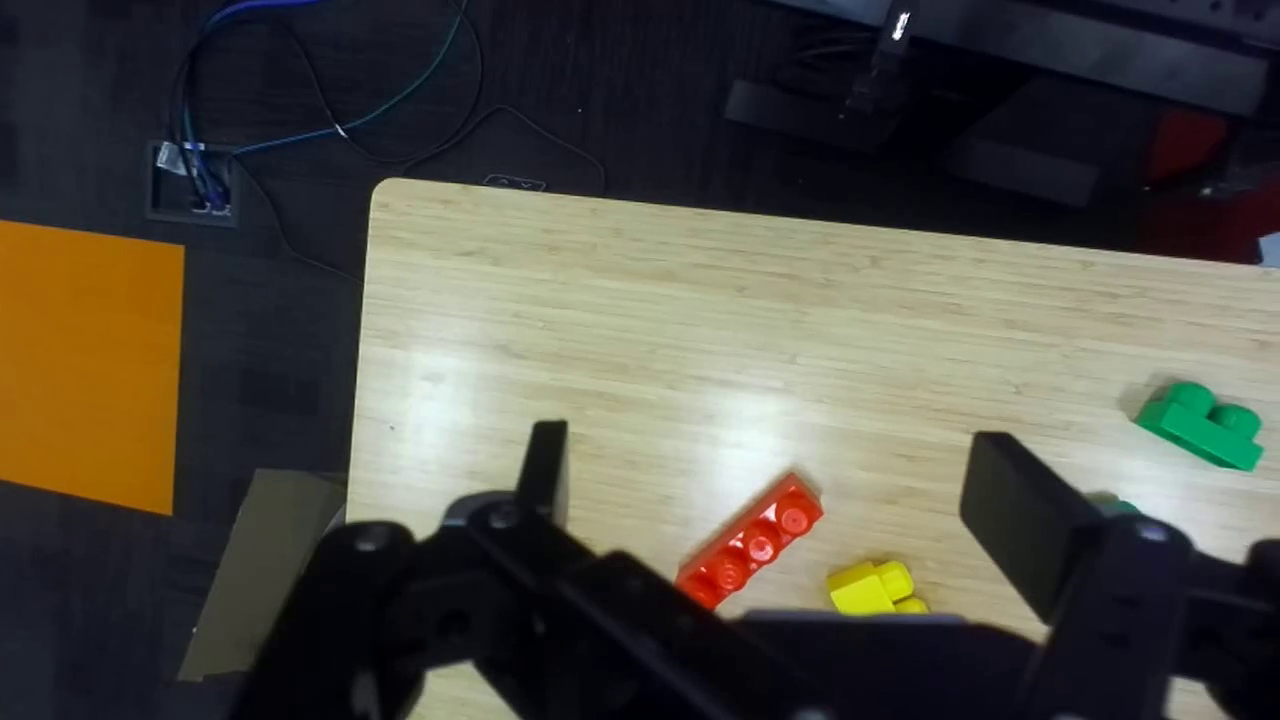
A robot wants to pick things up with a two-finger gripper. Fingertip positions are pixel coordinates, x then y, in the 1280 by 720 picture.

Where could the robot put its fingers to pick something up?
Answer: [[724, 517], [771, 569]]

